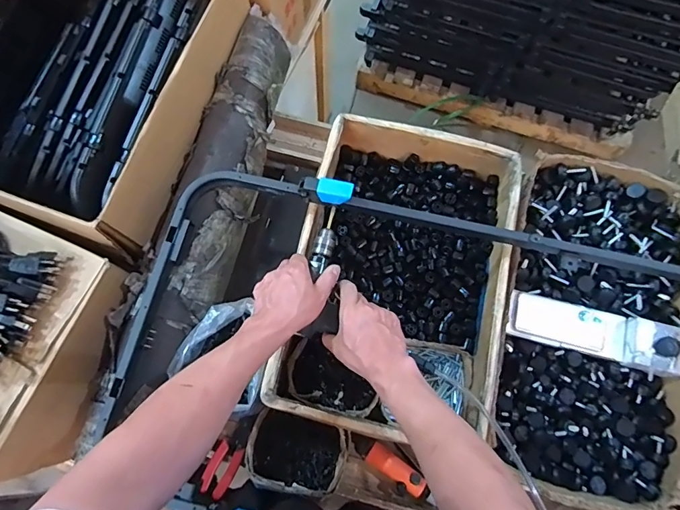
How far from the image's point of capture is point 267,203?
98.9cm

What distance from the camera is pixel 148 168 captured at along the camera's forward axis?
687mm

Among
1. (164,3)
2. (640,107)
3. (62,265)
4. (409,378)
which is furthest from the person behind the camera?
(640,107)

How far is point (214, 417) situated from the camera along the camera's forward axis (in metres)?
0.484

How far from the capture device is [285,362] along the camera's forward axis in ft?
2.434

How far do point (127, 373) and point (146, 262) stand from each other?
0.602 ft

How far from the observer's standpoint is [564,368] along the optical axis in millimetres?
778

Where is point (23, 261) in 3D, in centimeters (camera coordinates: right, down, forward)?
(-43.9, 0.9, 59.4)

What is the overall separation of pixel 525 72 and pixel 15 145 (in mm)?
1655

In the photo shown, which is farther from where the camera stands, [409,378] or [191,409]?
[409,378]

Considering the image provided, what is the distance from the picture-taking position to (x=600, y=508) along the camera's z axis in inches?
24.77

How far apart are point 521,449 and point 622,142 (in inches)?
57.96

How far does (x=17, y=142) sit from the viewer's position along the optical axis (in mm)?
778

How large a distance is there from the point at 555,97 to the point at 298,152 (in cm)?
120.4

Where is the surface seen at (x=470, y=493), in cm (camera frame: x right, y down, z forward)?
(12.7, 23.2, 41.5)

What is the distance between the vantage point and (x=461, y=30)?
5.242 ft

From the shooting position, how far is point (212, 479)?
765mm

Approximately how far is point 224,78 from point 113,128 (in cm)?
21.9

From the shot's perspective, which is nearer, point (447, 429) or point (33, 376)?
point (447, 429)

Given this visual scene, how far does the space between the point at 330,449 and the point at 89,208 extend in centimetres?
58.1

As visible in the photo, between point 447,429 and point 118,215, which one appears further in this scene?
point 118,215

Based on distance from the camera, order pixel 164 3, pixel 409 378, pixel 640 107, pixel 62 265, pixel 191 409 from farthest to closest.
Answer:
pixel 640 107, pixel 164 3, pixel 62 265, pixel 409 378, pixel 191 409

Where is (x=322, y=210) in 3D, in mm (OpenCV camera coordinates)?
(-32, -80, 766)
